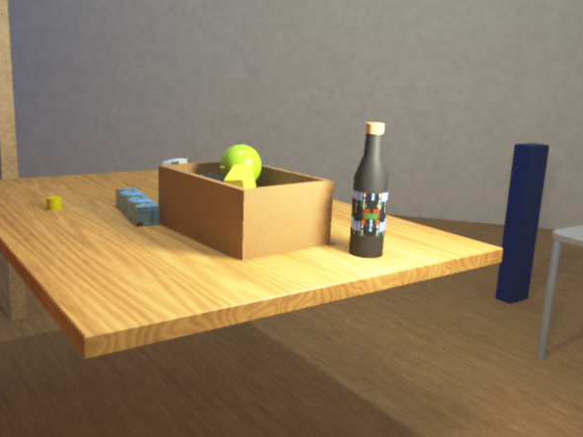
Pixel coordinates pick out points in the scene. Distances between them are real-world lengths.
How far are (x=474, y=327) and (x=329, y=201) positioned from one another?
59.64 inches

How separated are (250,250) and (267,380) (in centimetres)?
100.0

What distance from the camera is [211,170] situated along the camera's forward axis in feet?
4.182

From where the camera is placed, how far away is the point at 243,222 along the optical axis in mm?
995

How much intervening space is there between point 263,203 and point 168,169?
26.1cm

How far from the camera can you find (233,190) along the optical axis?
3.302 feet

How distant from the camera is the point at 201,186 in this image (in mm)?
1086

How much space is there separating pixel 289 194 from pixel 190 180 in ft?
0.649

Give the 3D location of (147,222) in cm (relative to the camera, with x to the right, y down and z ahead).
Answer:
(-29.0, 0.8, 120.3)

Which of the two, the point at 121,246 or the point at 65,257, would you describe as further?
the point at 121,246

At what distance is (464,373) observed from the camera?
2.020m

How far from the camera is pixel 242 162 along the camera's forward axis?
1165 millimetres

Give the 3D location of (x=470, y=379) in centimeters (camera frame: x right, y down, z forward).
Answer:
(57.7, 52.2, 198.3)

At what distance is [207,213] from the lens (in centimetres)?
107.9

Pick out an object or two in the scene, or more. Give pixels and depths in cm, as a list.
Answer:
- bottle (370, 197): 103.1 cm
- box (137, 206): 118.9 cm

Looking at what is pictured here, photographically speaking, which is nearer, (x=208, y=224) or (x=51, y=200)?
(x=208, y=224)

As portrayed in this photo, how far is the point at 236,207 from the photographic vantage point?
1.006 metres
